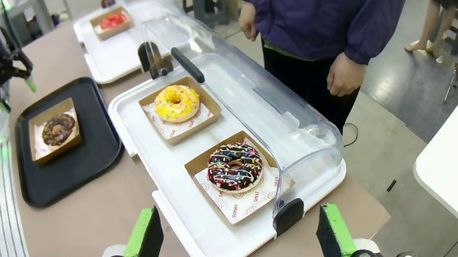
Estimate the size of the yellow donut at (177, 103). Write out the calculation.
Physical size ≈ 9.4 cm
Edges: (155, 103), (199, 103)
Size in the image = 199 − 155 = 44 px
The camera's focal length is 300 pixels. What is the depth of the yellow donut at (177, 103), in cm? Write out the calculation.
Distance = focal length × physical size ÷ size in the image = 300 × 9.4 ÷ 44 = 64.1 cm
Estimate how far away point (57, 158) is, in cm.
54.1
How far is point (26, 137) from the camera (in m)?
0.581
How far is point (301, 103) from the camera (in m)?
0.416
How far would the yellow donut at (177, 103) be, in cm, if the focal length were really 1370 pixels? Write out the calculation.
Distance = focal length × physical size ÷ size in the image = 1370 × 9.4 ÷ 44 = 292.7 cm
